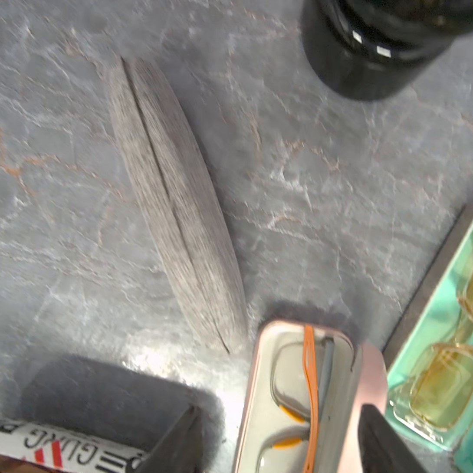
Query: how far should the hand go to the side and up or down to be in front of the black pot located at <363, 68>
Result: 2.0 inches to the right, then 4.0 inches up
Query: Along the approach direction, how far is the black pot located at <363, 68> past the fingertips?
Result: 5.1 inches
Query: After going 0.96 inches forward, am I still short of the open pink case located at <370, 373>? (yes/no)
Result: Yes
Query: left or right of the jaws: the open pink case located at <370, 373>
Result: Right
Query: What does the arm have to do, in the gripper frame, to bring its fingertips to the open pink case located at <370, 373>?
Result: 1.9 inches to the right, then 1.1 inches down, then 1.7 inches forward
